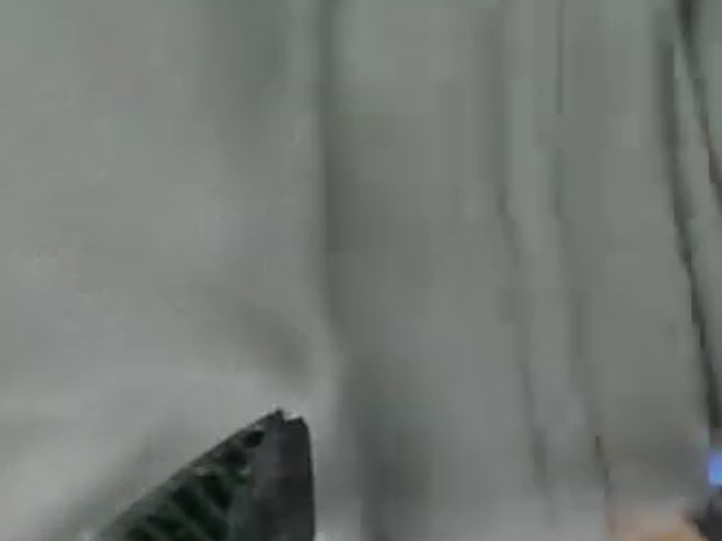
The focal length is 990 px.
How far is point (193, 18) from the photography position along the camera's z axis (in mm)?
187

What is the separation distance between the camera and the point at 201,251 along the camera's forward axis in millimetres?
194

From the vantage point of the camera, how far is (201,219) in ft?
0.636

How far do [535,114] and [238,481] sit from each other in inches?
3.93

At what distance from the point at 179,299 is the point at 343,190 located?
0.038 meters

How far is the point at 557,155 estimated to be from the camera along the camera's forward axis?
18.6 centimetres

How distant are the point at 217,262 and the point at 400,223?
3.6 centimetres

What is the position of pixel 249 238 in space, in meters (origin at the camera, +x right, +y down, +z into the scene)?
(-0.022, -0.006, 0.193)

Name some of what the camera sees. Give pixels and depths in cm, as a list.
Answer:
- grey-green shirt [245,171]: 19.4 cm

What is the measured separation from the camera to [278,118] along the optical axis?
19.3cm

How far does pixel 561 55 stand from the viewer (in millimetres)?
184

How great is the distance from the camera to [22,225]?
193 mm

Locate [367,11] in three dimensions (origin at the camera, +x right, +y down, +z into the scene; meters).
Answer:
(0.001, -0.049, 0.189)

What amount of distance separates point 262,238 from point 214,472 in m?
0.080

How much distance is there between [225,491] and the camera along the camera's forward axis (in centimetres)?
11.6
